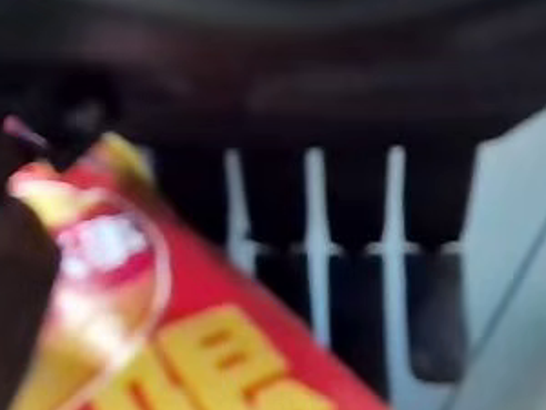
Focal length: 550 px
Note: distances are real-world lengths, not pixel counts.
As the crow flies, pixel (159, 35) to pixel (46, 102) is 1.9 cm.
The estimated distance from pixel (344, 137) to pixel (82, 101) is 3.7 cm.
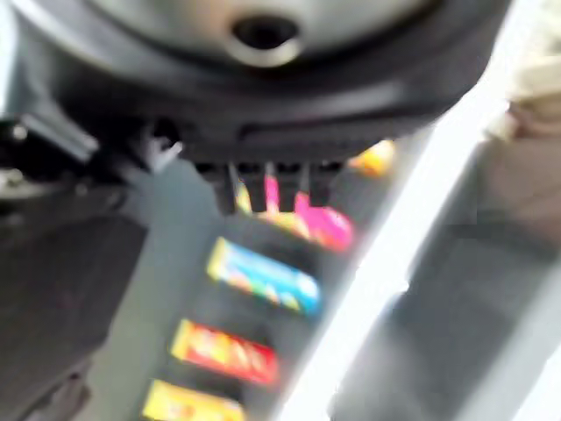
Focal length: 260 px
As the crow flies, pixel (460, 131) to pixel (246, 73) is 37.8 cm.
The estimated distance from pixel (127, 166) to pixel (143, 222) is 1.8 cm.
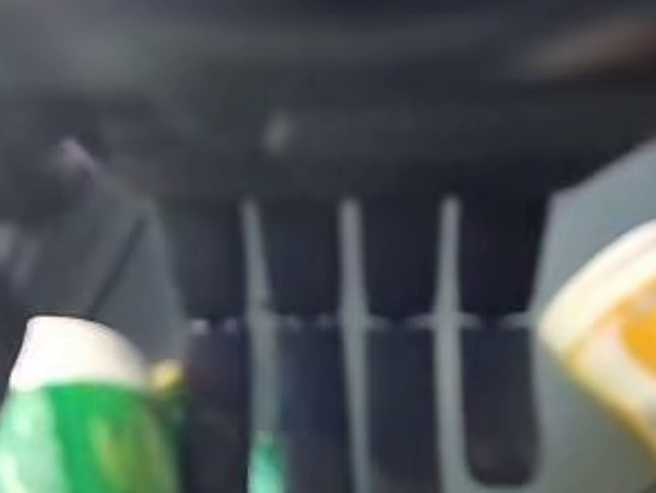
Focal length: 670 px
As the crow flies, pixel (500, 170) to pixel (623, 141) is 1.3 cm.
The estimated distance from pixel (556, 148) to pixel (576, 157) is 0.3 cm.
